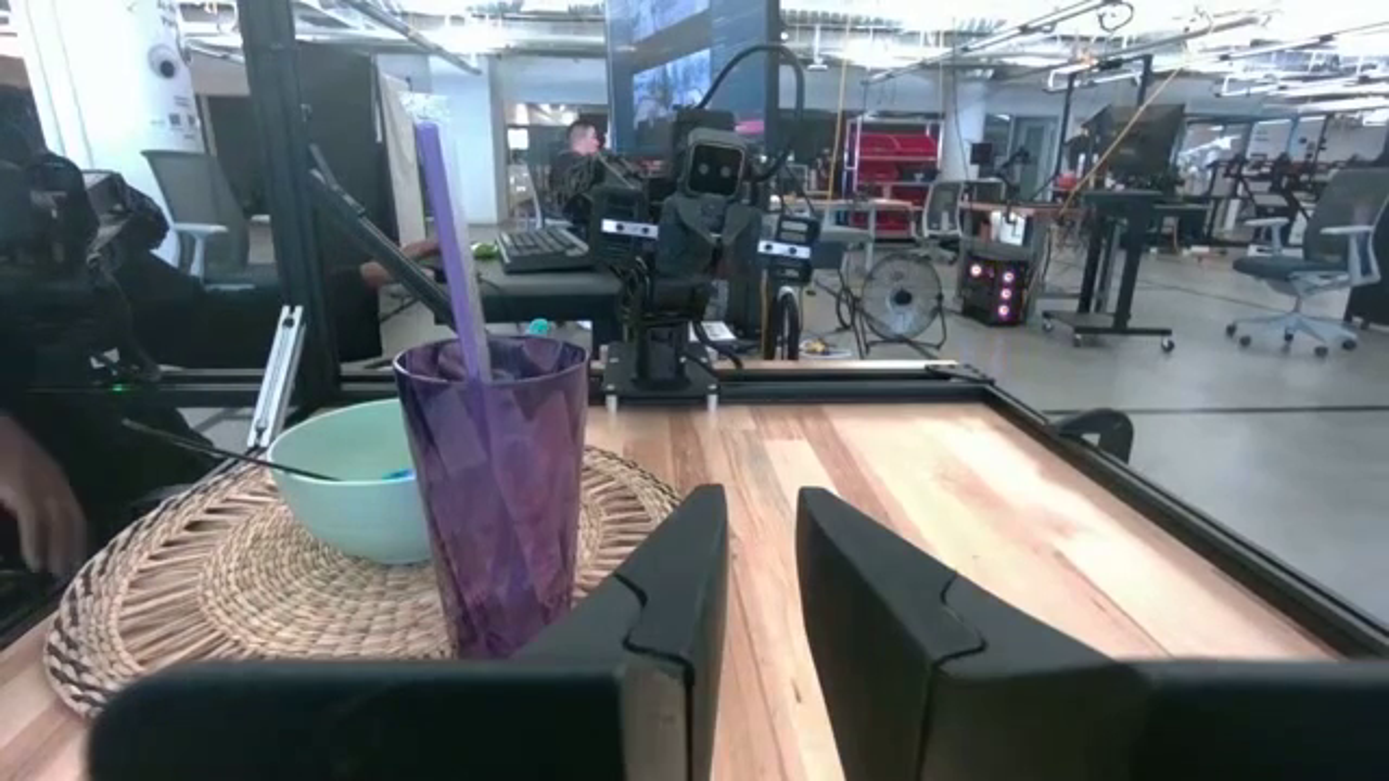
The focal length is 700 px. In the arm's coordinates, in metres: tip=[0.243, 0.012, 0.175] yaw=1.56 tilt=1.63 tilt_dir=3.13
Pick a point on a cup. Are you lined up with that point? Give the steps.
Cup: at (493, 432)
Spot straight below the gripper: below the picture
Error right in the picture ≈ -0.098 m
Error up in the picture ≈ 0.191 m
Picture right, in the arm's axes = (cos(yaw), sin(yaw)) = (cos(1.56), sin(1.56)) = (0.011, 1.000)
Picture up, in the arm's axes = (-sin(yaw), cos(yaw)) = (-1.000, 0.011)
Move = error right * picture right + error up * picture up = -0.098 * (0.011, 1.000) + 0.191 * (-1.000, 0.011) = (-0.192, -0.096) m
New position = tip + move = (0.243, 0.012) + (-0.192, -0.096) = (0.051, -0.084) m
Length of the move = sqrt((-0.192)^2 + (-0.096)^2) = 0.215 m
Lined up (within 0.02 m)? 0.215 >= 0.02, so no
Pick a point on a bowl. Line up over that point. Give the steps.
Bowl: at (359, 510)
Spot straight below the gripper: below the picture
Error right in the picture ≈ -0.198 m
Error up in the picture ≈ 0.258 m
Picture right, in the arm's axes = (cos(yaw), sin(yaw)) = (cos(1.56), sin(1.56)) = (0.011, 1.000)
Picture up, in the arm's axes = (-sin(yaw), cos(yaw)) = (-1.000, 0.011)
Move = error right * picture right + error up * picture up = -0.198 * (0.011, 1.000) + 0.258 * (-1.000, 0.011) = (-0.260, -0.195) m
New position = tip + move = (0.243, 0.012) + (-0.260, -0.195) = (-0.017, -0.183) m
Length of the move = sqrt((-0.260)^2 + (-0.195)^2) = 0.325 m
Lined up before moving (within 0.02 m)? 0.325 >= 0.02, so no
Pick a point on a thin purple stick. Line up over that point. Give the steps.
Thin purple stick: at (456, 250)
Spot straight below the gripper: below the picture
Error right in the picture ≈ -0.101 m
Error up in the picture ≈ 0.166 m
Picture right, in the arm's axes = (cos(yaw), sin(yaw)) = (cos(1.56), sin(1.56)) = (0.011, 1.000)
Picture up, in the arm's axes = (-sin(yaw), cos(yaw)) = (-1.000, 0.011)
Move = error right * picture right + error up * picture up = -0.101 * (0.011, 1.000) + 0.166 * (-1.000, 0.011) = (-0.167, -0.099) m
New position = tip + move = (0.243, 0.012) + (-0.167, -0.099) = (0.076, -0.087) m
Length of the move = sqrt((-0.167)^2 + (-0.099)^2) = 0.194 m
Lined up before moving (within 0.02 m)? 0.194 >= 0.02, so no
